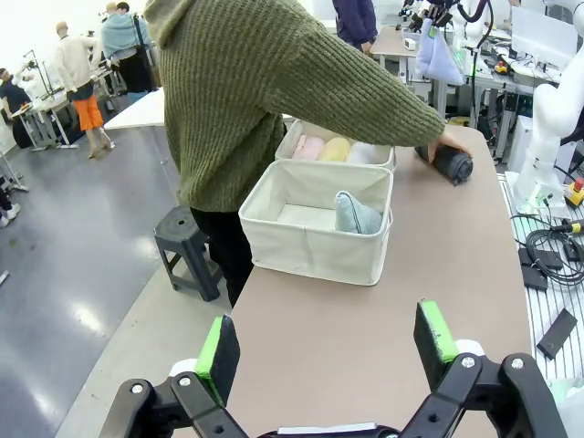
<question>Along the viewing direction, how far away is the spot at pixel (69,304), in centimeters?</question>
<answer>It's roughly 179.7 cm from the lens.</answer>
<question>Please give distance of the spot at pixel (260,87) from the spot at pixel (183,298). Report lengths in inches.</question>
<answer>They're about 58.0 in apart.</answer>
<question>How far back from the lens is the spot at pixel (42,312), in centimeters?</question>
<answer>175.6 cm.</answer>
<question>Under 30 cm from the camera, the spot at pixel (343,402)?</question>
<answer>no</answer>
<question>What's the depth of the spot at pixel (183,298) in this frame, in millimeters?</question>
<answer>1762 mm.</answer>
